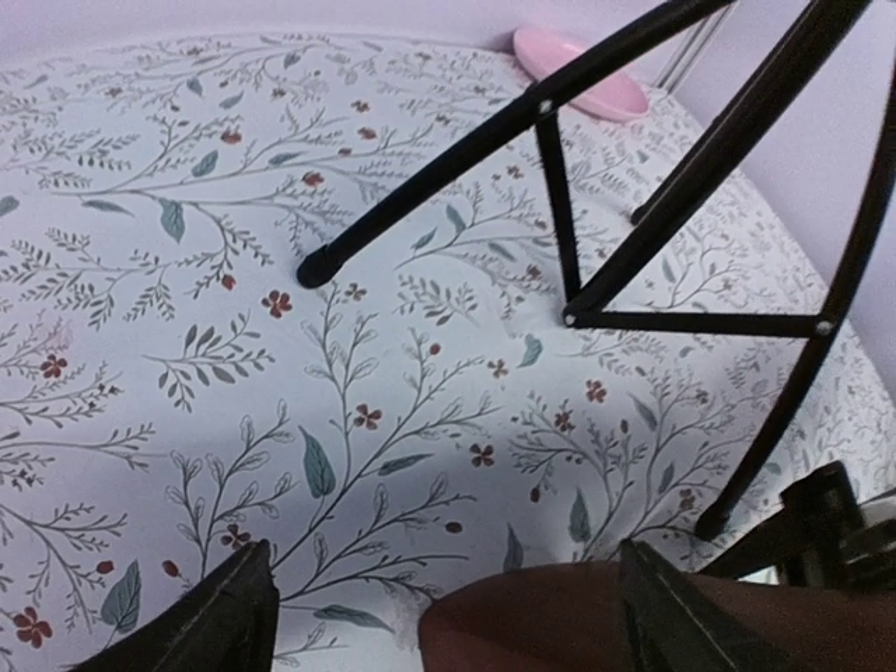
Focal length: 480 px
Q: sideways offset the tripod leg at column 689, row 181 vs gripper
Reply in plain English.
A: Best guess: 0.118 m to the right.
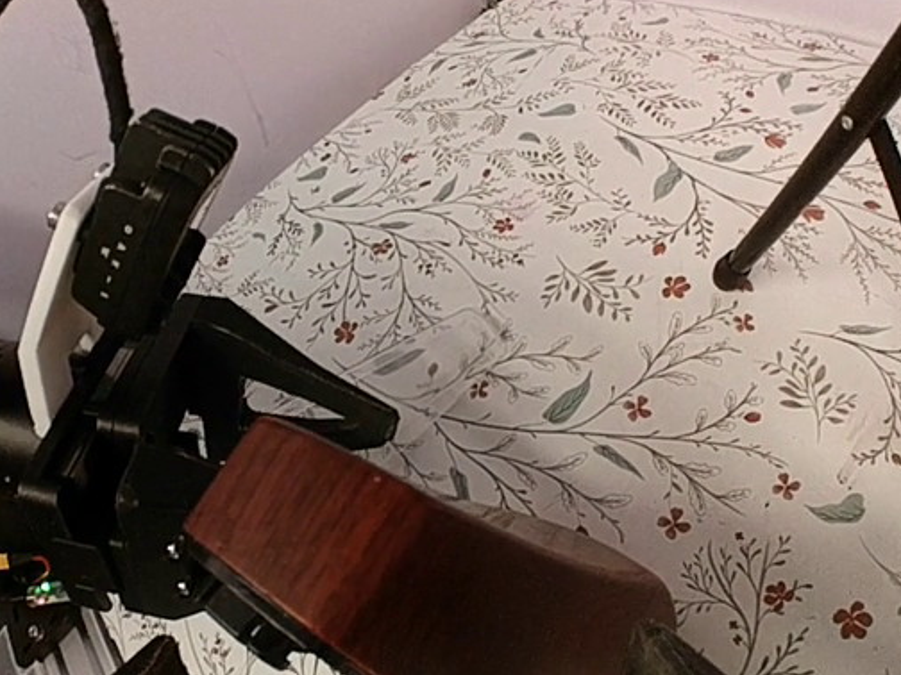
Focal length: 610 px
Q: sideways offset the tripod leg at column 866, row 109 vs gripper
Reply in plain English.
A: Best guess: 0.143 m to the right.
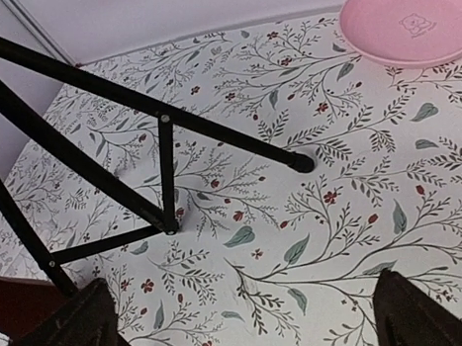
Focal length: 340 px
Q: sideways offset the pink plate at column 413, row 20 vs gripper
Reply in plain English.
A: Best guess: 0.223 m to the right.
